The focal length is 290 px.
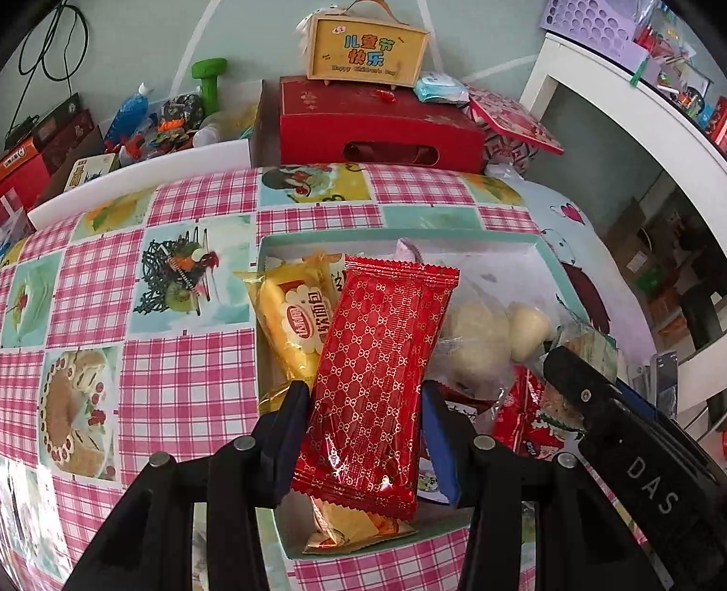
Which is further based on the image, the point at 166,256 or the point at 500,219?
the point at 500,219

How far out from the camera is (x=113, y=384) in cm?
16.2

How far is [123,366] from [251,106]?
522 millimetres

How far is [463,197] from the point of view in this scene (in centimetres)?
32.6

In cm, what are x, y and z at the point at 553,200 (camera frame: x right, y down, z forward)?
(30.9, -16.1, 38.6)

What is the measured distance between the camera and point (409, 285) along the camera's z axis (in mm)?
139

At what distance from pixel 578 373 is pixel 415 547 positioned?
0.153m

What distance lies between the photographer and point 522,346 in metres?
0.203

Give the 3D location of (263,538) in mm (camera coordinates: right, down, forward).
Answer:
(-64, 155, 131)

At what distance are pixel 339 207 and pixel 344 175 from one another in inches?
2.14

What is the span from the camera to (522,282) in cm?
27.0

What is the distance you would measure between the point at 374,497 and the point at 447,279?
0.104m

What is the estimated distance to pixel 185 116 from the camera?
0.393 meters

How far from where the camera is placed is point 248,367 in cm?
19.5

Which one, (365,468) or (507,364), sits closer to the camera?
(365,468)

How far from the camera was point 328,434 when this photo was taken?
10.6 cm

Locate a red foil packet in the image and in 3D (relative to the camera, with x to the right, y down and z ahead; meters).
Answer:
(375, 381), at (0.005, 0.035, 0.116)

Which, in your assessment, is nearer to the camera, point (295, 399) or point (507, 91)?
point (295, 399)
